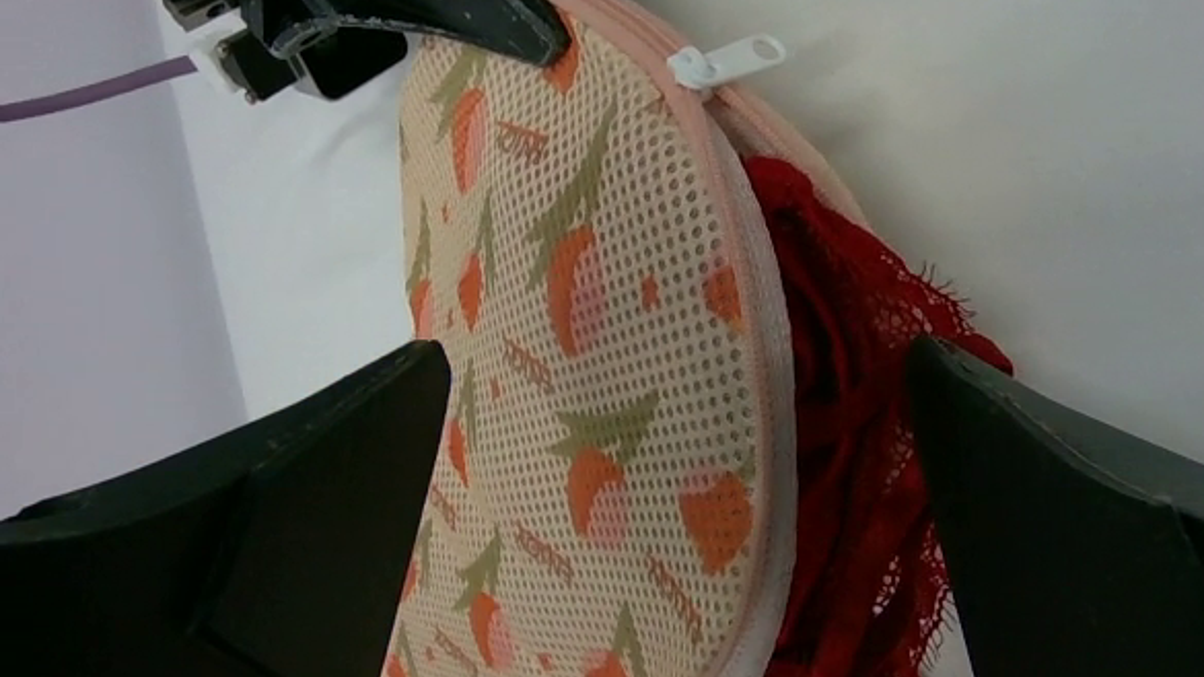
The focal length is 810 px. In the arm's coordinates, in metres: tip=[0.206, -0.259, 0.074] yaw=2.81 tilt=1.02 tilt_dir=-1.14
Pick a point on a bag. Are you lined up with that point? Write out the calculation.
Bag: at (599, 383)
Going straight down, the gripper lands at: (674, 361)
Error right in the image ~ -0.024 m
Error up in the image ~ -0.010 m
Image right, in the arm's axes = (cos(yaw), sin(yaw)) = (cos(2.81), sin(2.81)) = (-0.946, 0.326)
Image up, in the arm's axes = (-sin(yaw), cos(yaw)) = (-0.326, -0.946)
Move = error right * image right + error up * image up = -0.024 * (-0.946, 0.326) + (-0.010) * (-0.326, -0.946) = (0.026, 0.002) m
New position = tip + move = (0.206, -0.259) + (0.026, 0.002) = (0.232, -0.257) m
Length of the move = sqrt(0.026**2 + 0.002**2) = 0.026 m
Lined up (within 0.02 m)? 0.026 >= 0.02, so no
